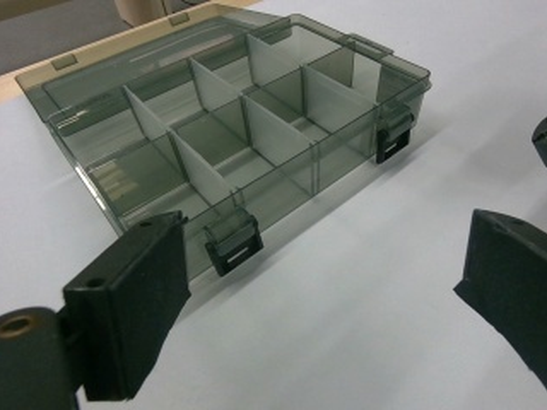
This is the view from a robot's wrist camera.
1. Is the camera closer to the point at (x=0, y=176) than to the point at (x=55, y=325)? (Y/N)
N
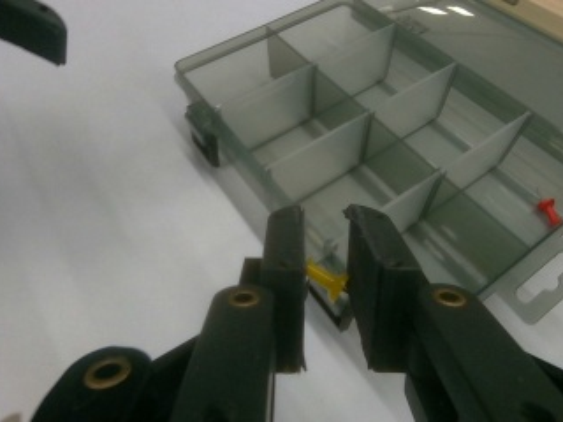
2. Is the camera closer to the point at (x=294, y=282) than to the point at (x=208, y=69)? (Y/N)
Y
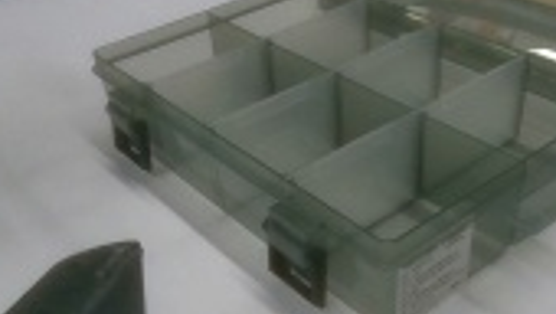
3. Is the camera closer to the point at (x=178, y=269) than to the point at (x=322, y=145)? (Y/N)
Y
